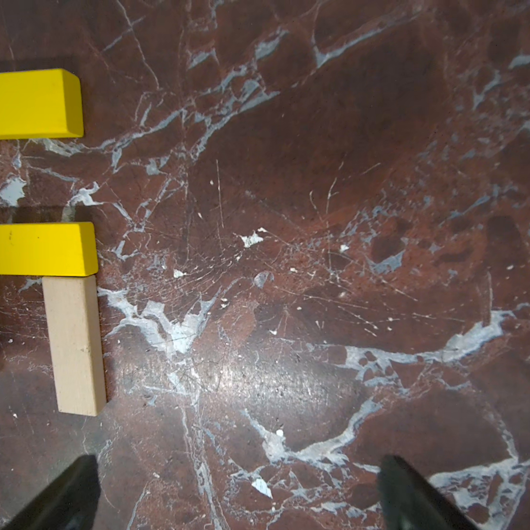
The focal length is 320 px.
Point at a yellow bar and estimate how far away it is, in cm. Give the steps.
Pixel: (36, 250)
Endpoints: (25, 223), (26, 274)
Span in pixels = √((26 - 25)² + (274 - 223)²) = 51 px
True span ≈ 3.0 cm
Distance = focal length · true span / span in pixels = 320 · 3.0 / 51 = 18.8 cm
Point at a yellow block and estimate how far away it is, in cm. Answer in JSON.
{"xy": [23, 103], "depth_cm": 17.7}
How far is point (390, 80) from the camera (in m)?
0.158
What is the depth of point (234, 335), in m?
0.202
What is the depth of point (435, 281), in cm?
17.5
